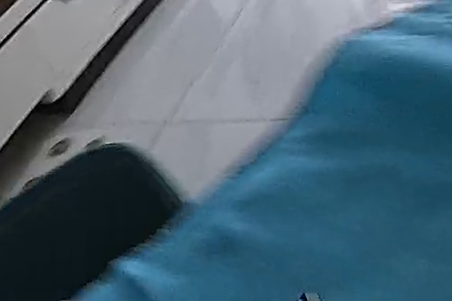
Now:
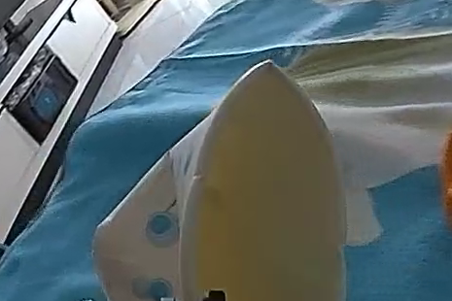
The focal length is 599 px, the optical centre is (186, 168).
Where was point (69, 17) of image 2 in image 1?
out of view
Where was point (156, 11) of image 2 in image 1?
out of view
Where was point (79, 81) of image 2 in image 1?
out of view
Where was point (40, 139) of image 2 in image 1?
out of view
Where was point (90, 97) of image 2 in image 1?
out of view
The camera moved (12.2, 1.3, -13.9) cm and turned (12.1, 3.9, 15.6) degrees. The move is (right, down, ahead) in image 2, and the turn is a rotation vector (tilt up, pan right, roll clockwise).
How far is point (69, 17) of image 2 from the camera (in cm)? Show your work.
Match in image 1: out of view, so can't triangulate
Depth by eye: about 281.6 cm
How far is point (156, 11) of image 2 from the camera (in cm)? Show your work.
Match in image 1: out of view, so can't triangulate
Depth by eye: about 320.9 cm
